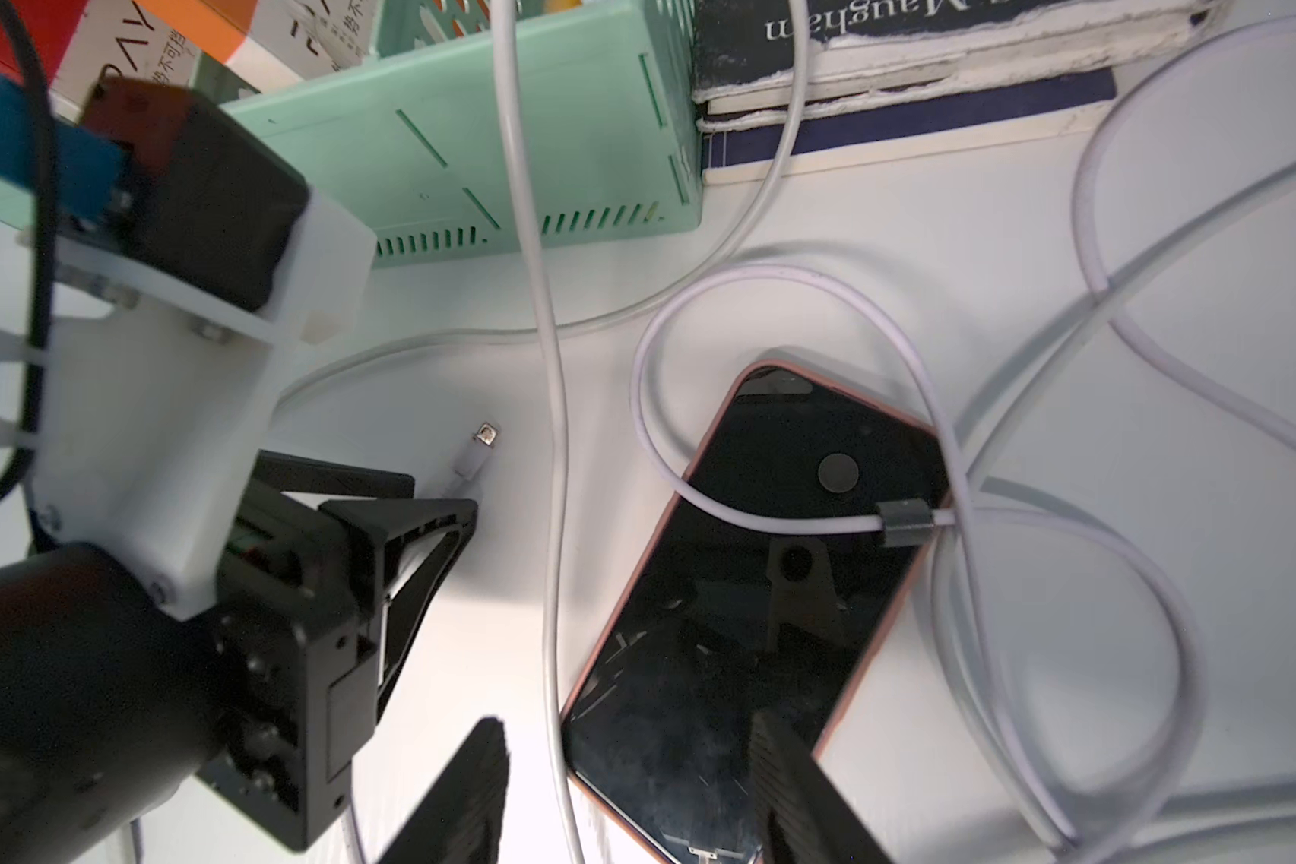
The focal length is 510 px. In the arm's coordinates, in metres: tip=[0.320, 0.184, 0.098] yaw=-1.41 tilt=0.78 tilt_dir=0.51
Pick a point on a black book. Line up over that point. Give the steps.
Black book: at (924, 34)
Going straight down, the gripper lands at: (692, 673)
Error right in the image ≈ 0.084 m
Error up in the image ≈ 0.185 m
Image right, in the arm's axes = (cos(yaw), sin(yaw)) = (cos(-1.41), sin(-1.41)) = (0.160, -0.987)
Image up, in the arm's axes = (-sin(yaw), cos(yaw)) = (0.987, 0.160)
Move = error right × image right + error up × image up = 0.084 × (0.160, -0.987) + 0.185 × (0.987, 0.160) = (0.196, -0.053) m
Target = tip + move = (0.320, 0.184) + (0.196, -0.053) = (0.516, 0.131) m
Length of the move = √(0.196² + (-0.053)²) = 0.203 m
Already lined up (within 0.02 m)? 0.203 ≥ 0.02, so no
